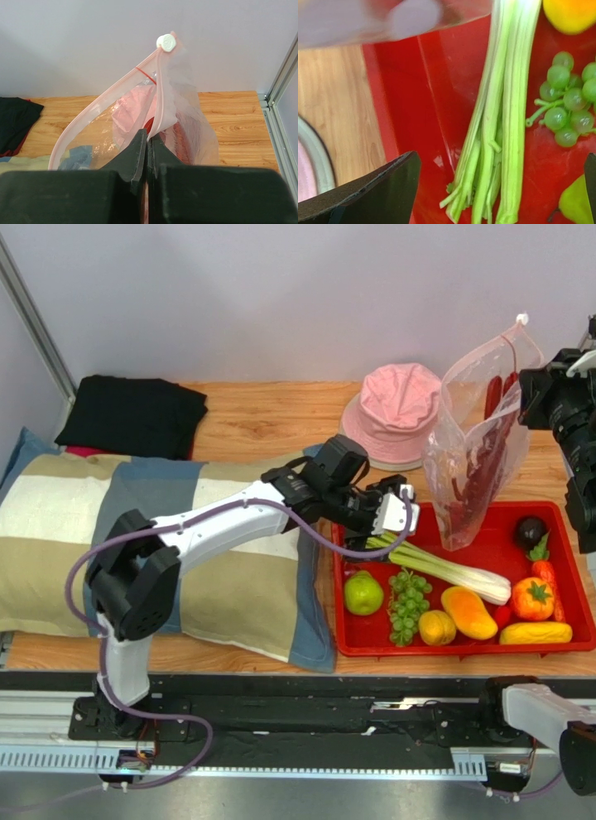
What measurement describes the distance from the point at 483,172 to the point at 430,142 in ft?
0.20

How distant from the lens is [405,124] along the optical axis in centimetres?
26.6

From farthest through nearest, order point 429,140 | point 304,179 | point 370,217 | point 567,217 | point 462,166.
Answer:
point 304,179 > point 429,140 > point 462,166 > point 567,217 > point 370,217

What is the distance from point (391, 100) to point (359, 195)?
168 millimetres

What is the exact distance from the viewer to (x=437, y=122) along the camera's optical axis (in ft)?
1.03

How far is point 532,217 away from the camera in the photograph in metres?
0.26

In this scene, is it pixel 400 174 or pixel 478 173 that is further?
pixel 478 173

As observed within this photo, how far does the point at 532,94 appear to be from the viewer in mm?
274

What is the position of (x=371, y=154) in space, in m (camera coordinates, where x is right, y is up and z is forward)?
(-0.083, -0.048, 0.352)

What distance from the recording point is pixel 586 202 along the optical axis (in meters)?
0.20

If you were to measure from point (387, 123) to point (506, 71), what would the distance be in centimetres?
10.9

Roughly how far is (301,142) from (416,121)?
17.2 centimetres

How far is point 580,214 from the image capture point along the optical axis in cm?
20.6

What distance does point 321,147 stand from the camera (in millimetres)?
378

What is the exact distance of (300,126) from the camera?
0.39m

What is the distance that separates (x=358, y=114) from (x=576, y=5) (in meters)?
0.26

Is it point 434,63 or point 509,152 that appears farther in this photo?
point 434,63

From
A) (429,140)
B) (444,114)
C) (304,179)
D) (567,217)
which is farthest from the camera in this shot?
(304,179)

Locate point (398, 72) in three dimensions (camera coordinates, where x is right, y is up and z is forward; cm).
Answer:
(-4.2, 3.6, 28.6)

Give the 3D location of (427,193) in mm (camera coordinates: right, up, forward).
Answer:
(-16, -69, 254)

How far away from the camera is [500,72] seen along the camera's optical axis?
0.26 metres

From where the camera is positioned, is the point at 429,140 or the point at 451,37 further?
the point at 451,37

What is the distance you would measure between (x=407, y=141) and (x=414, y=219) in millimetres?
64
